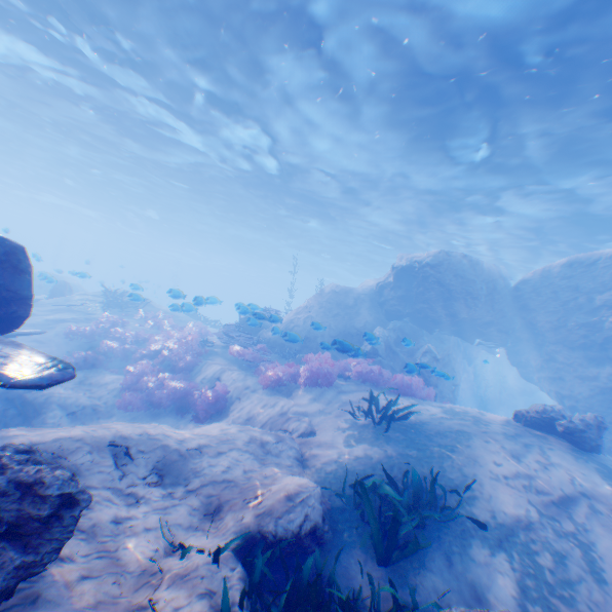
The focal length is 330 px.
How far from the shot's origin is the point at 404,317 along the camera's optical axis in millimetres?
17045

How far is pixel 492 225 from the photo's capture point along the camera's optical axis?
21.2 meters

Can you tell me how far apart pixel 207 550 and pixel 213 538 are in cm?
62

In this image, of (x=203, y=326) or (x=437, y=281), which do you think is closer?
(x=437, y=281)

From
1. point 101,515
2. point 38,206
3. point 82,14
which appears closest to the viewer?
point 101,515

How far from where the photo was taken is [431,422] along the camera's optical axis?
329 inches

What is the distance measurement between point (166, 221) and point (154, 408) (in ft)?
115

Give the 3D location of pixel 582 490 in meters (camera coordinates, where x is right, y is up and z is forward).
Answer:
(5.34, -3.56, 6.38)

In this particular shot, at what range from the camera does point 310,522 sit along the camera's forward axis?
4.54 m

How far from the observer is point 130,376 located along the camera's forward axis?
12093 millimetres

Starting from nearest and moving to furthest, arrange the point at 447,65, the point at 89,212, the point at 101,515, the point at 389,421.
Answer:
1. the point at 101,515
2. the point at 389,421
3. the point at 447,65
4. the point at 89,212

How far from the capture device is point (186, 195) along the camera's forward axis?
29.6 meters

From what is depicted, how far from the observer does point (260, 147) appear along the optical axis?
18.5m

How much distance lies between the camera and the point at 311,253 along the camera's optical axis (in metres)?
39.4

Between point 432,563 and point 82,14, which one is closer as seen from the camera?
point 432,563

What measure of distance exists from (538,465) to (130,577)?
7574 millimetres

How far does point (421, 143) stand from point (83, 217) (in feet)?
180

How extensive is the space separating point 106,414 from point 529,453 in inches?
479

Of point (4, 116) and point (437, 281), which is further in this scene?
point (4, 116)

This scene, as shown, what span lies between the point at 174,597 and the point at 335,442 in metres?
5.05

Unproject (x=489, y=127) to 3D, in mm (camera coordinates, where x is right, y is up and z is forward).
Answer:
(7136, 6937, 13089)

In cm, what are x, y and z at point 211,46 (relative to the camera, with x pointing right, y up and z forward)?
(-353, 960, 1230)

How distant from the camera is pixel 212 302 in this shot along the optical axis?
42.6ft
